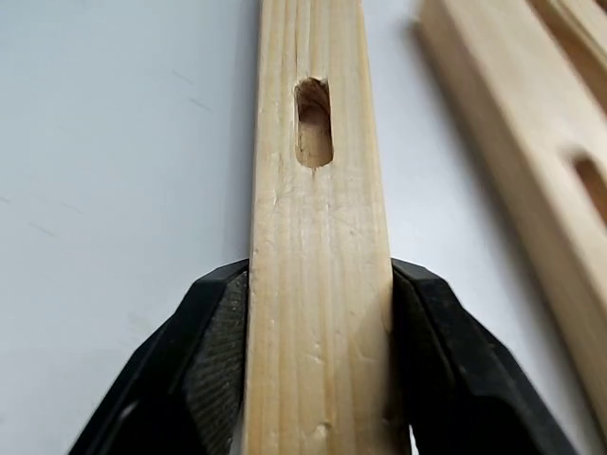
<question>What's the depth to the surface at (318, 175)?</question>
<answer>9 centimeters.</answer>
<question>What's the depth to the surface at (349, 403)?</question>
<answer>7 centimeters.</answer>
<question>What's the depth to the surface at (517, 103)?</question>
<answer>12 centimeters.</answer>
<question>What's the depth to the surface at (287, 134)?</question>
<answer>10 centimeters.</answer>
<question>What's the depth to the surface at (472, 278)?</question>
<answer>11 centimeters.</answer>
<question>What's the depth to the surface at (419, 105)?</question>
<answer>13 centimeters.</answer>
